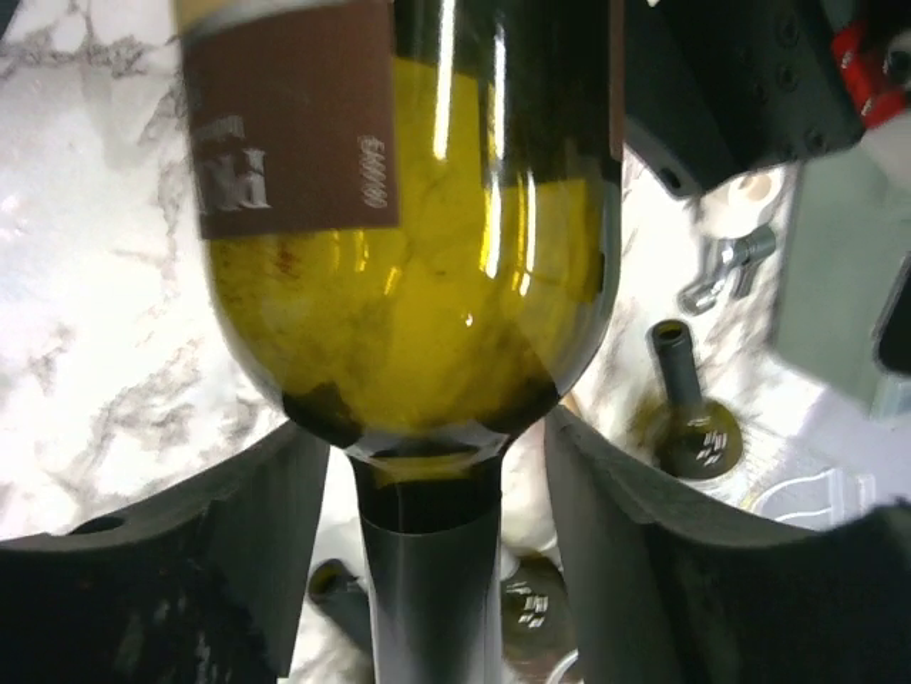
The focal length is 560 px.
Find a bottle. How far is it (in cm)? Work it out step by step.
Pixel: (693, 438)
Edges: (647, 439), (719, 402)
Size in pixels = √((719 − 647)² + (439 − 402)²) = 81 px
Actual size ≈ 6.1 cm
Depth = focal length × actual size / size in pixels = 560 × 6.1 / 81 = 42.2 cm
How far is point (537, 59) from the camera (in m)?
0.07
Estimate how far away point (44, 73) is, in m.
0.23
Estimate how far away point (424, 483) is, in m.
0.10
